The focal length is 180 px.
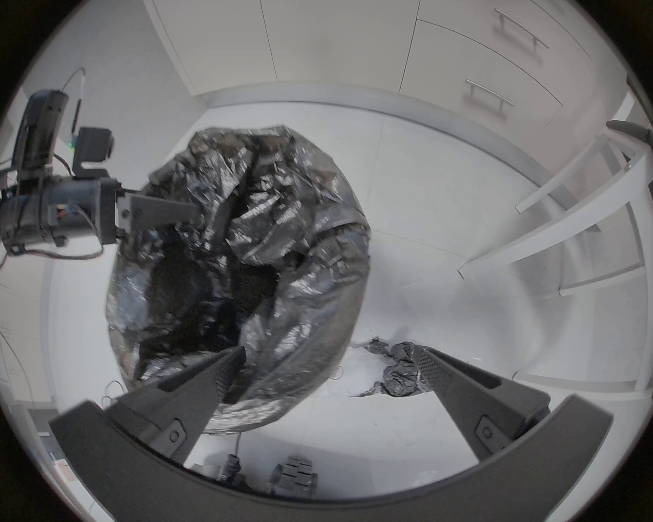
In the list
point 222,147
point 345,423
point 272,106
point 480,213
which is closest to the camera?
point 222,147

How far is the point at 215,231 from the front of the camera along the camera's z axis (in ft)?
0.46

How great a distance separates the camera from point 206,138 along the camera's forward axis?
0.384ft

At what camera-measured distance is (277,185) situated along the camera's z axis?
0.386 ft

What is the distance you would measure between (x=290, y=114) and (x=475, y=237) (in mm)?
684

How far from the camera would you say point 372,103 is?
45.1 centimetres

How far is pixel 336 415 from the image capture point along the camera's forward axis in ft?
0.90

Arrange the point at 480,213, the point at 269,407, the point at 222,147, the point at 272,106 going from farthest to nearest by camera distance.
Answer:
the point at 272,106 > the point at 480,213 > the point at 222,147 > the point at 269,407

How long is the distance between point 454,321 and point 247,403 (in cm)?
39.7

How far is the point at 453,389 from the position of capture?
0.05 meters

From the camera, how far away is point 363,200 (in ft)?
1.28

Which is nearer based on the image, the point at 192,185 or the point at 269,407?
the point at 269,407

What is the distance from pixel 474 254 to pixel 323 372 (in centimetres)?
45.1

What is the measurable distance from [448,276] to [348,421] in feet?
1.20

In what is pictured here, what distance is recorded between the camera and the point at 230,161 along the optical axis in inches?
4.80

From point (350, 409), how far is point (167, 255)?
1.249 feet

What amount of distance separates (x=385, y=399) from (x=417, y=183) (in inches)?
19.61

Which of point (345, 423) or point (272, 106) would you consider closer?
point (345, 423)

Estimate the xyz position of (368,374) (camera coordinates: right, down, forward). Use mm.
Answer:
(77, 218, 296)

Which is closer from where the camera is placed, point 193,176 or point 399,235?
point 193,176

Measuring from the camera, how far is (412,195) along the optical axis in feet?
1.28

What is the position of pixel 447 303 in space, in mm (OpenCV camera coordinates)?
(253, 90, 324)

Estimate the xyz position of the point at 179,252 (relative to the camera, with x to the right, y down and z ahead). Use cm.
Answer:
(-15.2, -0.9, 14.6)
